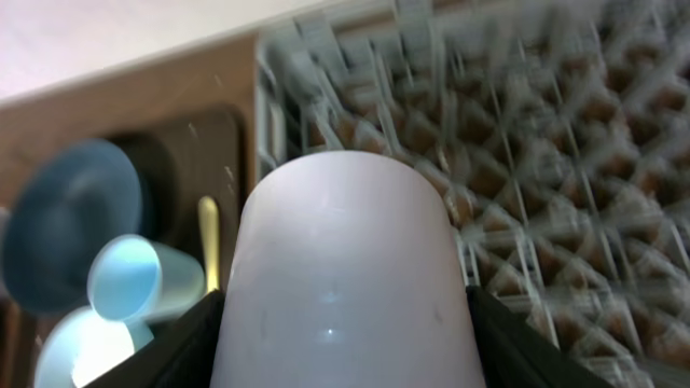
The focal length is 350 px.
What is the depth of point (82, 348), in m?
0.375
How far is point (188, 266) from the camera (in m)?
0.357
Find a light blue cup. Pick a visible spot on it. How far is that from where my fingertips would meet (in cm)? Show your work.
Where the fingertips would meet: at (340, 320), depth ≈ 9.5 cm
Light blue cup: at (130, 300), depth ≈ 34.1 cm
Forward = object depth - fingertip depth = 34.1 - 9.5 = 24.6 cm
Right of the fingertips ≈ -20.7 cm
Down from the fingertips ≈ 7.1 cm
Total distance = √(forward² + right² + down²) = √(24.6² + (-20.7)² + 7.1²) = 32.9 cm
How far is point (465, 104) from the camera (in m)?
0.351
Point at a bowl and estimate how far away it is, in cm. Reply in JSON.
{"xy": [78, 208], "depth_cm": 45.8}
